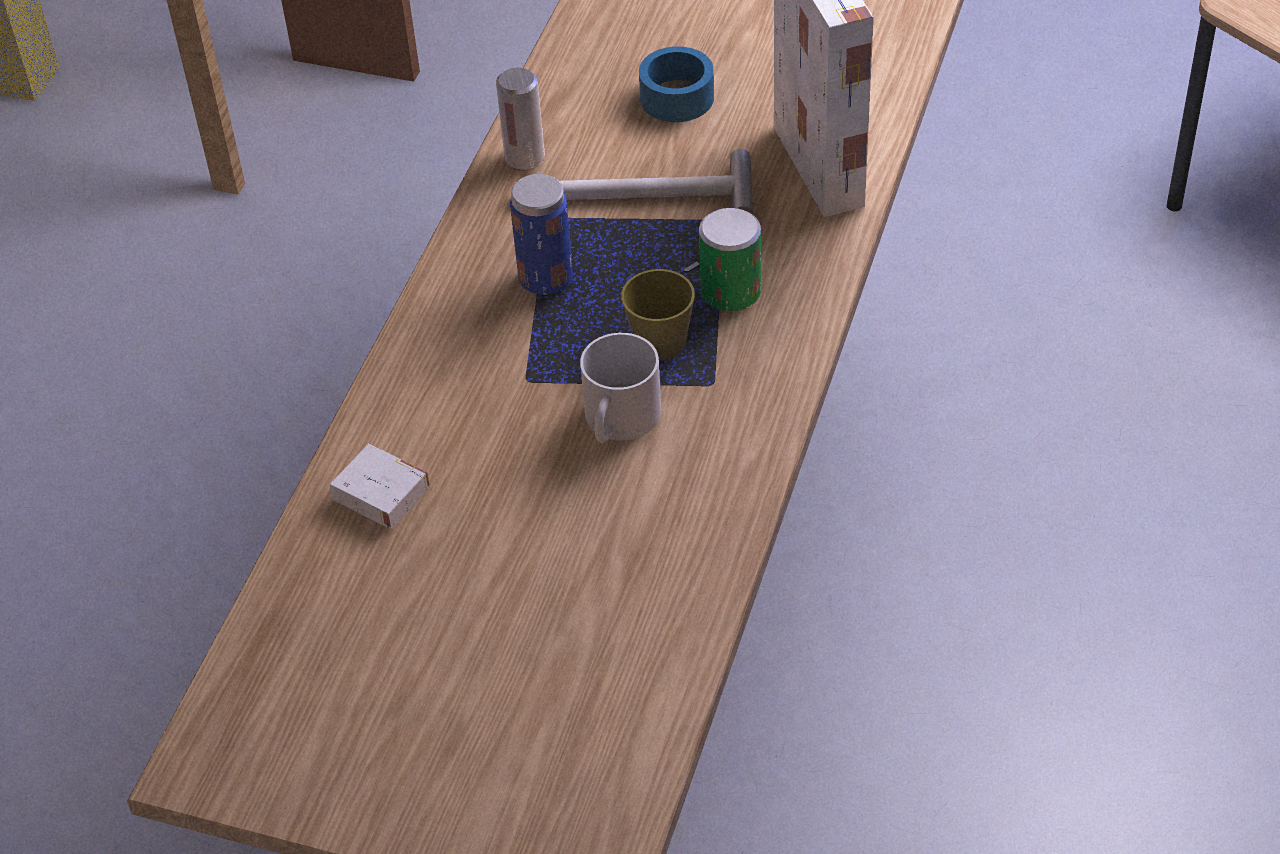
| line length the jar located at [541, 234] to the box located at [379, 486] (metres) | 0.38 |
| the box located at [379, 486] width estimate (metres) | 0.09 |
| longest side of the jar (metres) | 0.15 |
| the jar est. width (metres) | 0.06 |
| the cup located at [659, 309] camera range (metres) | 2.68 |
